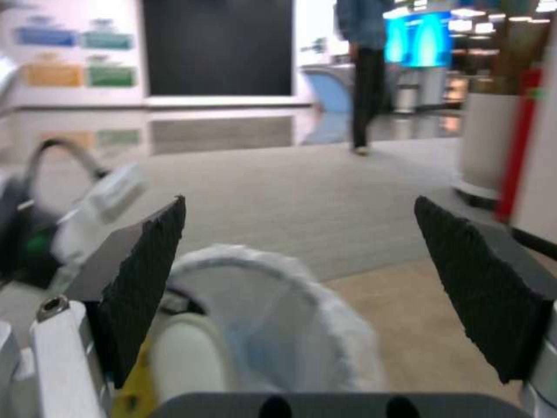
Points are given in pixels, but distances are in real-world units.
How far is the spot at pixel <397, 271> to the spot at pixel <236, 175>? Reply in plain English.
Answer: The vector from the spot at pixel <397, 271> to the spot at pixel <236, 175> has a length of 59.7 in.
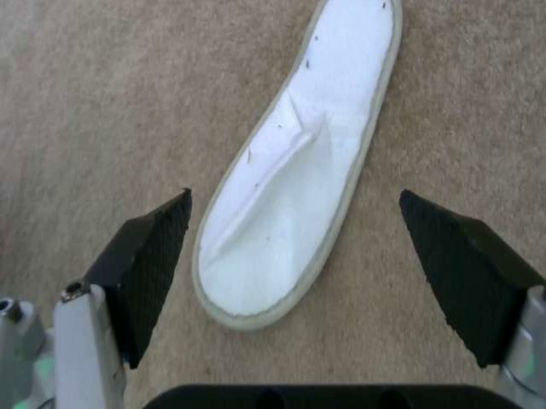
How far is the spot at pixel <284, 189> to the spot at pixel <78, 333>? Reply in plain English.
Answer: The vector from the spot at pixel <284, 189> to the spot at pixel <78, 333> has a length of 6.8 in.
